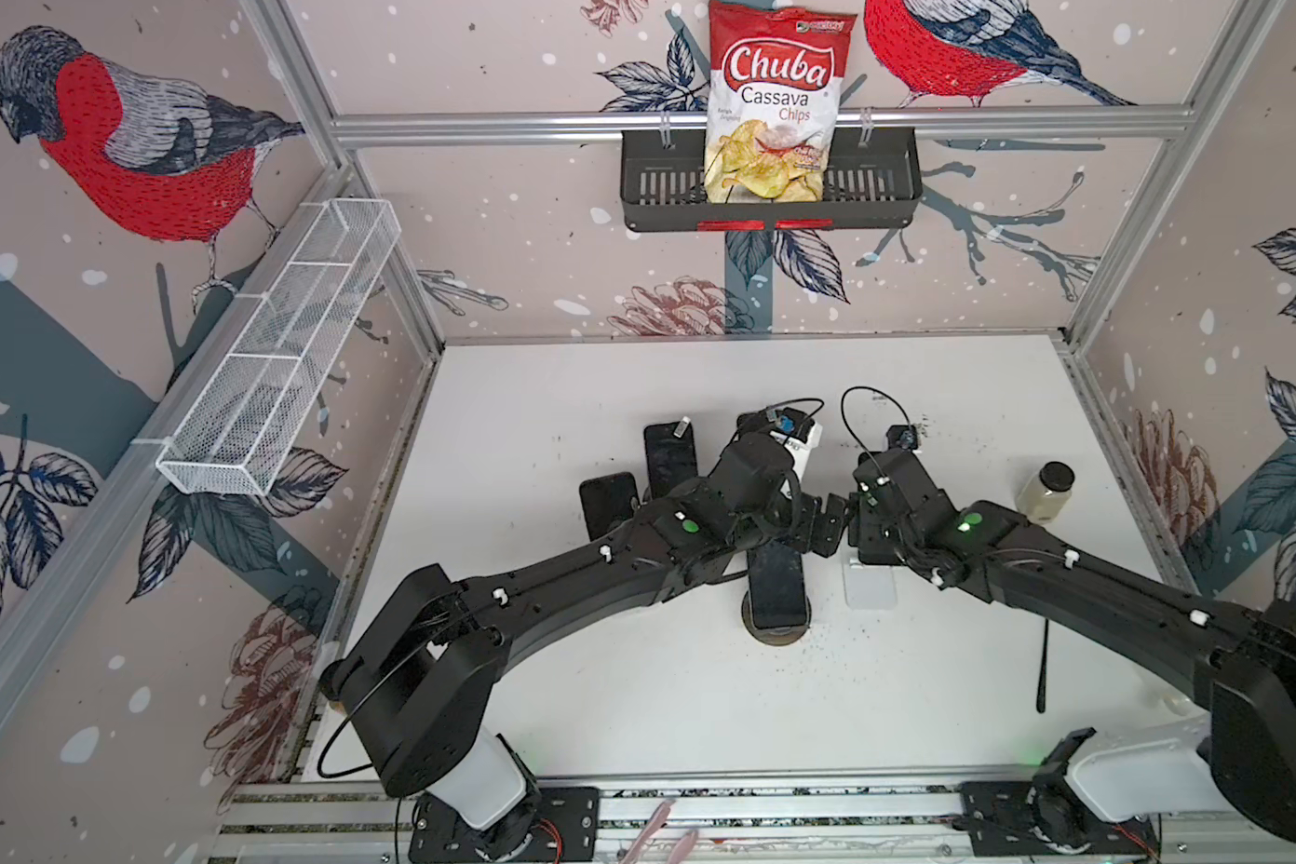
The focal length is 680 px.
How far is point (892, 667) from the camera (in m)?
0.867
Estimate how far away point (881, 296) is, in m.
1.229
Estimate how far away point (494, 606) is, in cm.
47.0
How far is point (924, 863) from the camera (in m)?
0.725
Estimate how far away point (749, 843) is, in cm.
73.9
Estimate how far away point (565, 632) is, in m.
0.514
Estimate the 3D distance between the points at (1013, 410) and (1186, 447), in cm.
24.5
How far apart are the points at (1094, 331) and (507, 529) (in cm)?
106.9
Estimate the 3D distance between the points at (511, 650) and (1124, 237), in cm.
110.5
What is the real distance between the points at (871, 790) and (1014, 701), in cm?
21.1
